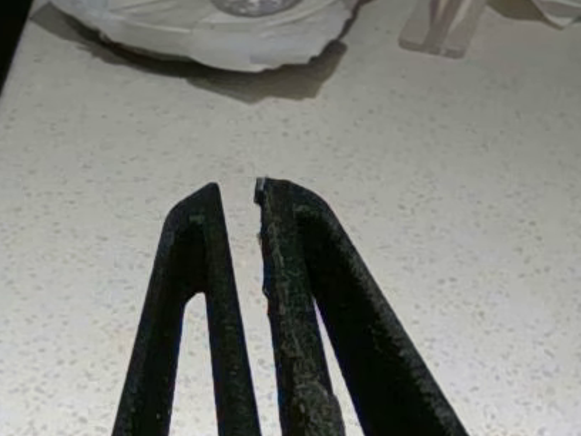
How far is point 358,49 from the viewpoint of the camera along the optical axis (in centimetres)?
61.6

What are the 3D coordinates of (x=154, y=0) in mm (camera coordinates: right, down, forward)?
(-92, -144, 605)

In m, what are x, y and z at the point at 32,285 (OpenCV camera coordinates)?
(-0.128, 0.033, 0.440)

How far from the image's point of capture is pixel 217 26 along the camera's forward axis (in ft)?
1.900

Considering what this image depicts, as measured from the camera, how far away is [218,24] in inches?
22.81

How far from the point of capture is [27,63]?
0.594 meters

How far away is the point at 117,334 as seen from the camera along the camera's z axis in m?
0.417

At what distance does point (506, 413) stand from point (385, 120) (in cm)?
21.6

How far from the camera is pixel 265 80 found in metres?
0.587

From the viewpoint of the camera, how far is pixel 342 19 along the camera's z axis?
596 millimetres

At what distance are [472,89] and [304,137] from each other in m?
0.118

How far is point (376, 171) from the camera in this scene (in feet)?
1.699

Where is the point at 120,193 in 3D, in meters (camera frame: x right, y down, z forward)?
(-0.094, -0.014, 0.496)

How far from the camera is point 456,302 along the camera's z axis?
0.443 meters
